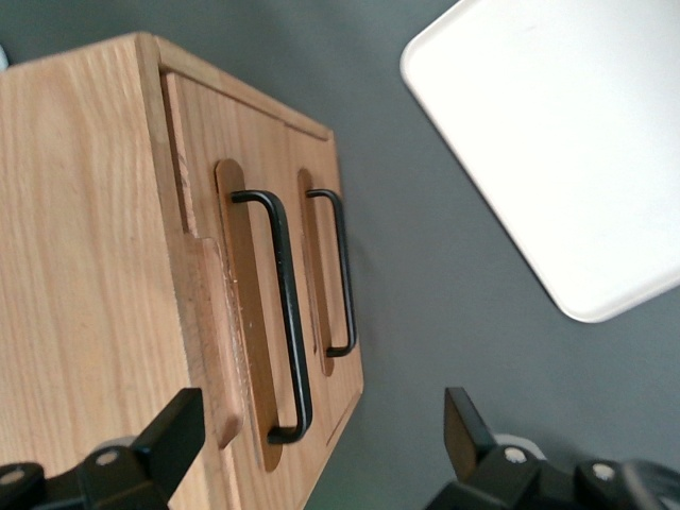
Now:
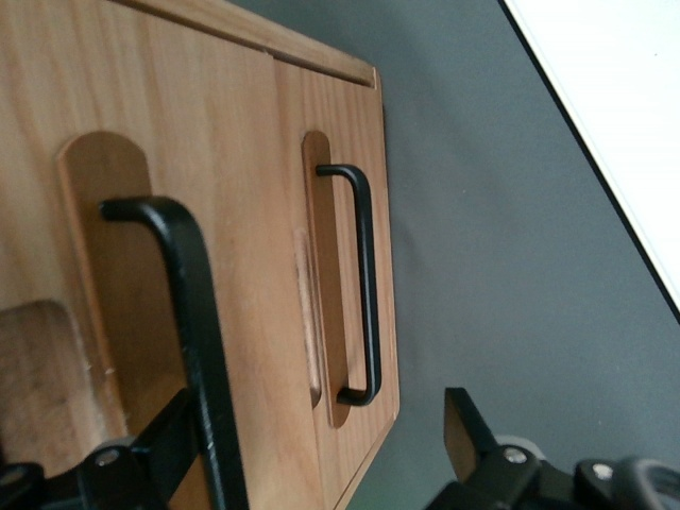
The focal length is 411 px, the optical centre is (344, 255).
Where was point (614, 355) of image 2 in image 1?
[508, 316]
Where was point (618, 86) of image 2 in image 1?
[486, 140]
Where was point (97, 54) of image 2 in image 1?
[224, 122]
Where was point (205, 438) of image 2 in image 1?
[288, 312]
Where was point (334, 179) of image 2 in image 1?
[316, 199]
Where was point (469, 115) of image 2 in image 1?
[397, 160]
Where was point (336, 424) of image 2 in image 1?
[326, 373]
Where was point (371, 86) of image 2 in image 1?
[329, 142]
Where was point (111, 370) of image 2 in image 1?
[235, 280]
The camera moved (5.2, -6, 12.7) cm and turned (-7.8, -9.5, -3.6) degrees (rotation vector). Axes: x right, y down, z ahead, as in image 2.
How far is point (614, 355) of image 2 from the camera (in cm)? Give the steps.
Match in image 1: (508, 316)
Lens distortion: small
Without the rotation = (508, 316) rotated by (7.8, 9.5, 3.6) degrees = (588, 275)
Parallax in y = 275 - 355 = -80 px
Pixels from centre = 275 - 255 = 20 px
Depth = (focal length * move down - pixels from centre * move ahead) / parallax = (411 * (-6) - 20 * 12.7) / (-80) = (-2466 - 254) / (-80) = -2720 / (-80) = 34.0 cm
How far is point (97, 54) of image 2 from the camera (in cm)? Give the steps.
Match in image 1: (224, 122)
Lens distortion: small
Without the rotation = (224, 122) rotated by (7.8, 9.5, 3.6) degrees = (301, 57)
Parallax in x = 301 - 97 = 204 px
Pixels from centre = 301 - 344 = -43 px
Depth = (focal length * move right - pixels from centre * move ahead) / parallax = (411 * 5.2 - (-43) * 12.7) / 204 = (2137.2 - (-546.1)) / 204 = 2683.3 / 204 = 13.2 cm
